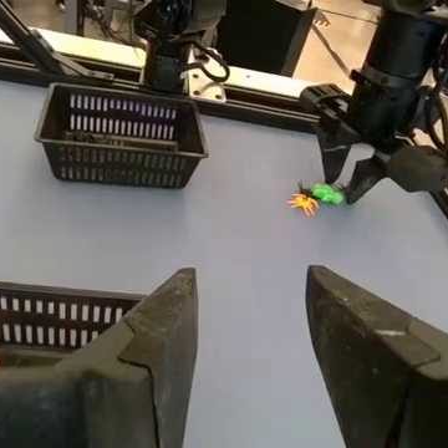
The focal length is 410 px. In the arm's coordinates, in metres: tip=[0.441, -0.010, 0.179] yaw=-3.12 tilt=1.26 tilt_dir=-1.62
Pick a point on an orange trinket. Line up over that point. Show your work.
Orange trinket: at (303, 200)
Spot straight below the gripper: below the picture
Error right in the picture ≈ 0.129 m
Error up in the picture ≈ 0.295 m
Picture right, in the arm's axes = (cos(yaw), sin(yaw)) = (cos(-3.12), sin(-3.12)) = (-1.000, -0.022)
Picture up, in the arm's axes = (-sin(yaw), cos(yaw)) = (0.022, -1.000)
Move = error right * picture right + error up * picture up = 0.129 * (-1.000, -0.022) + 0.295 * (0.022, -1.000) = (-0.123, -0.298) m
Goal = tip + move = (0.441, -0.010) + (-0.123, -0.298) = (0.318, -0.308) m
Length of the move = sqrt((-0.123)^2 + (-0.298)^2) = 0.322 m
Already lined up (within 0.02 m)? 0.322 >= 0.02, so no
